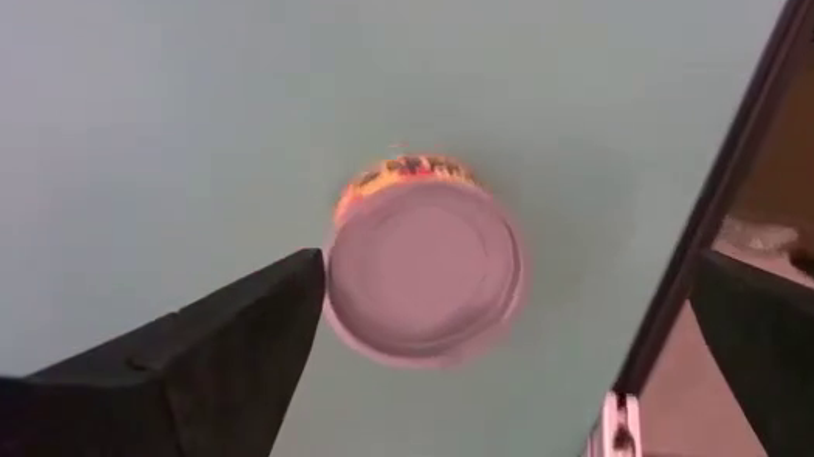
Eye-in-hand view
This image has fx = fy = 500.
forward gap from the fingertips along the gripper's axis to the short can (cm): 4.1
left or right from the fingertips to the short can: left
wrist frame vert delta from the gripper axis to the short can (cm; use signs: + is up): -2.6
